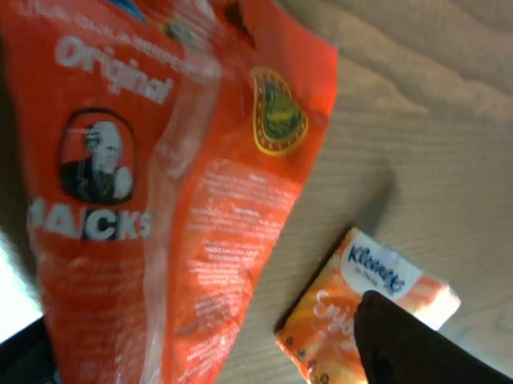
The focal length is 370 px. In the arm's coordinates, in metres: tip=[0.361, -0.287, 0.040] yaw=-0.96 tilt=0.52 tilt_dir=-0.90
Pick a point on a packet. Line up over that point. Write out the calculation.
Packet: at (364, 267)
Where the gripper would land: (205, 289)
Offset right in the picture ≈ 0.095 m
Offset up in the picture ≈ -0.041 m (measured in the arm's xy plane; from this camera angle, the point appears above the landing spot)
Picture right, in the arm's axes = (cos(yaw), sin(yaw)) = (cos(-0.96), sin(-0.96)) = (0.574, -0.819)
Picture up, in the arm's axes = (-sin(yaw), cos(yaw)) = (0.819, 0.574)
Move = offset right · picture right + offset up · picture up = 0.095 · (0.574, -0.819) + (-0.041) · (0.819, 0.574) = (0.021, -0.101) m
New position = tip + move = (0.361, -0.287) + (0.021, -0.101) = (0.382, -0.388) m
Distance to move = √(0.021² + (-0.101)²) = 0.103 m
Lined up already (within 0.02 m)? 0.103 ≥ 0.02, so no
